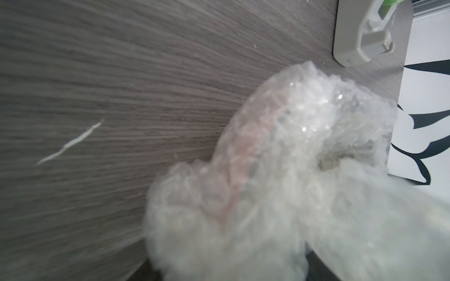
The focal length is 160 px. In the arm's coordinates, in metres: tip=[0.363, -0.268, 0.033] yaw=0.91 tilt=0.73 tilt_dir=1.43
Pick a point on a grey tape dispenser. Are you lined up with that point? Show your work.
Grey tape dispenser: at (360, 31)
Spot straight below the gripper: (215, 214)
Offset right in the image ≈ 0.157 m
Offset up in the image ≈ 0.139 m
Image right, in the arm's axes = (cos(yaw), sin(yaw)) = (cos(0.91), sin(0.91)) = (0.614, 0.790)
Image up, in the arm's axes = (-sin(yaw), cos(yaw)) = (-0.790, 0.614)
Move = offset right × image right + offset up × image up = 0.157 × (0.614, 0.790) + 0.139 × (-0.790, 0.614) = (-0.013, 0.209) m
New position = tip + move = (0.363, -0.268) + (-0.013, 0.209) = (0.350, -0.059) m
Distance to move = √((-0.013)² + 0.209²) = 0.209 m
Lined up (within 0.02 m)? 0.209 ≥ 0.02, so no
